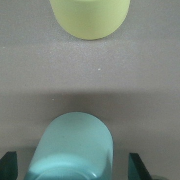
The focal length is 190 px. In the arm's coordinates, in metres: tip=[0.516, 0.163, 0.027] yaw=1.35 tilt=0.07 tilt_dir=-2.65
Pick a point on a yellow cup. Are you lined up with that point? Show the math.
Yellow cup: pixel (88, 0)
Going straight down, the gripper lands at: (74, 157)
Gap right in the picture ≈ 0.015 m
Gap up in the picture ≈ 0.114 m
Picture right, in the arm's axes = (cos(yaw), sin(yaw)) = (cos(1.35), sin(1.35)) = (0.219, 0.976)
Picture up, in the arm's axes = (-sin(yaw), cos(yaw)) = (-0.976, 0.219)
Move = gap right · picture right + gap up · picture up = 0.015 · (0.219, 0.976) + 0.114 · (-0.976, 0.219) = (-0.108, 0.040) m
Goal = tip + move = (0.516, 0.163) + (-0.108, 0.040) = (0.408, 0.203) m
Length of the move = √((-0.108)² + 0.040²) = 0.115 m
Lined up (within 0.02 m)? 0.115 ≥ 0.02, so no
